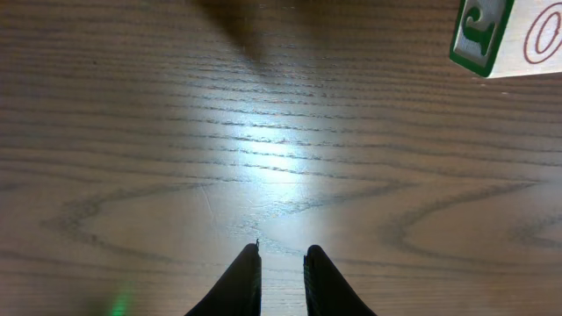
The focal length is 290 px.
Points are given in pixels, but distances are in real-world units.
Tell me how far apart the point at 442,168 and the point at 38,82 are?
0.687ft

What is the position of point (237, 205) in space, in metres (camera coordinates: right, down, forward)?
(-0.028, 0.029, 0.173)

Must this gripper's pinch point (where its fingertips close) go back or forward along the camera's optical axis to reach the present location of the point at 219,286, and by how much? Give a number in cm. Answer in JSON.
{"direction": "back", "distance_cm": 3.0}

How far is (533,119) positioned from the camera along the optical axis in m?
0.15

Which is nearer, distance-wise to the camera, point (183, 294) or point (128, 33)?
point (128, 33)

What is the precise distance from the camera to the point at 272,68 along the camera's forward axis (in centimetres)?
12.9

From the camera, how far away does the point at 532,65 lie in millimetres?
101

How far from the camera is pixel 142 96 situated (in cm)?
13.3

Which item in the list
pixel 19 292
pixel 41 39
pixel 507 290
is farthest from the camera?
pixel 507 290

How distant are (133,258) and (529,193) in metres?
0.26

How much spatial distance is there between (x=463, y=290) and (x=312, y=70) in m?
0.23

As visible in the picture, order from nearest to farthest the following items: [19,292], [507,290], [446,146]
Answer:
1. [446,146]
2. [19,292]
3. [507,290]

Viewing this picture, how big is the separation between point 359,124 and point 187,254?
0.467ft

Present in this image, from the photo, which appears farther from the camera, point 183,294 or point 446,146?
point 183,294

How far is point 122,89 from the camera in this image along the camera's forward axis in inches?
5.15

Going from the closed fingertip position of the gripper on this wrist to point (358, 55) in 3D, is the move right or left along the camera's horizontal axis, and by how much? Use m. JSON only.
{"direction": "right", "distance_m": 0.035}

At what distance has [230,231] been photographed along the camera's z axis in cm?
18.4

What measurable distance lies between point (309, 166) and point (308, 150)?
1.0cm

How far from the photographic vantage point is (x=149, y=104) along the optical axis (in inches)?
5.32

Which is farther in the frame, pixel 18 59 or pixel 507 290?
pixel 507 290

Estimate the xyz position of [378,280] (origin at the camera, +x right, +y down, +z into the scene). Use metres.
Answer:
(0.074, 0.095, 0.221)

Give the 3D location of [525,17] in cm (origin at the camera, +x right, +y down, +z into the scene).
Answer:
(7.9, -4.6, 9.3)

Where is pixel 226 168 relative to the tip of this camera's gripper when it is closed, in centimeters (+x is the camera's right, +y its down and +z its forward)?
(-3.0, -2.8, 6.2)

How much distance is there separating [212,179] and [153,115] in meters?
0.05

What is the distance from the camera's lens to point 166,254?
0.636 feet

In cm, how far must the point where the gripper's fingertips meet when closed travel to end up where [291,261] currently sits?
11.5

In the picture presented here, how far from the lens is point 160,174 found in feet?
0.52
